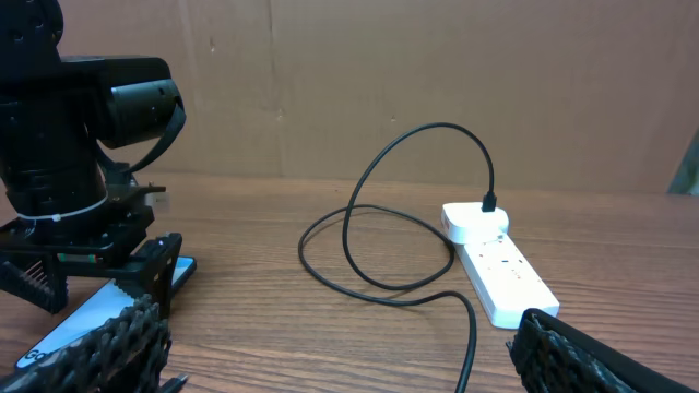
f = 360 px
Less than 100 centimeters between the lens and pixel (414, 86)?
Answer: Yes.
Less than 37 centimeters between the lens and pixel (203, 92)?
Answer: No.
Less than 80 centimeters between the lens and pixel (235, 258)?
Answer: Yes.
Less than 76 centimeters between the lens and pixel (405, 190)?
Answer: Yes.
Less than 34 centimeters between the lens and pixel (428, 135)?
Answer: No.
